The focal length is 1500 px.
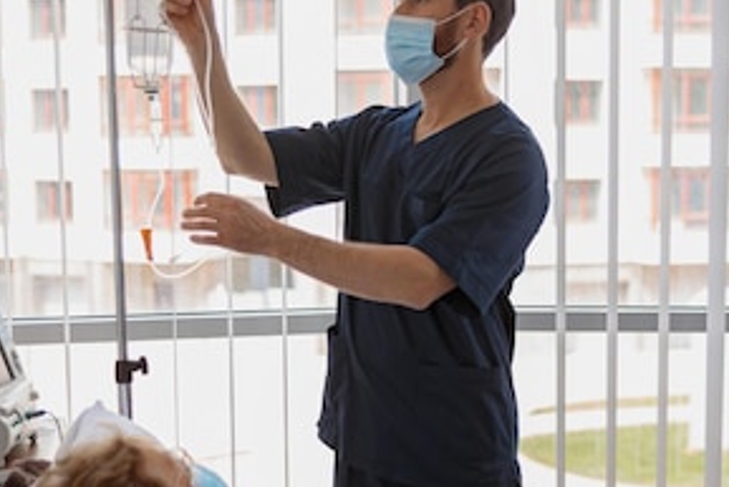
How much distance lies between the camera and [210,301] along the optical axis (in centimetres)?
298

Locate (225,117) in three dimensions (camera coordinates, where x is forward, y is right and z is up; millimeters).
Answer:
(2607, -237, 216)

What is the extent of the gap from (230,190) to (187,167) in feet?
0.33

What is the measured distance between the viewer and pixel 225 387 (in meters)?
2.97

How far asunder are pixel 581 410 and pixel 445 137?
0.80 metres

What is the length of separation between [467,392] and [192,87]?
88 centimetres

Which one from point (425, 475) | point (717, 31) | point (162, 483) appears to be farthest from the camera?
point (717, 31)

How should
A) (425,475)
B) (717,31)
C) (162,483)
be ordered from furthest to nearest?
(717,31)
(425,475)
(162,483)

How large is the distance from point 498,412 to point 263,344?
0.72 m

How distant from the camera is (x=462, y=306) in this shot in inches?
94.2

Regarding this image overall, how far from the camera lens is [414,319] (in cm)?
240

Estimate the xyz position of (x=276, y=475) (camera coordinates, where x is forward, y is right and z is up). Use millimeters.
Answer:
(3006, -177, -465)

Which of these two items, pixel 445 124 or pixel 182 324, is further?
pixel 182 324

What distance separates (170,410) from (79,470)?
1.22 metres

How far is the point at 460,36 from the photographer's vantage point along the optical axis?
2.47 meters

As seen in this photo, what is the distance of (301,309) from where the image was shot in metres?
3.03

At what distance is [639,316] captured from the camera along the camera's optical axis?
300cm

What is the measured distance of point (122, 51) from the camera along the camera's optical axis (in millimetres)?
2993

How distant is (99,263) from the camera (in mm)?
2934

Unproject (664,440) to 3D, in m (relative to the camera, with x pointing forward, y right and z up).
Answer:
(2.96, 0.60, -0.39)

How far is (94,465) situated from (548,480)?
1446 millimetres

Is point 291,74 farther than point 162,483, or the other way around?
point 291,74
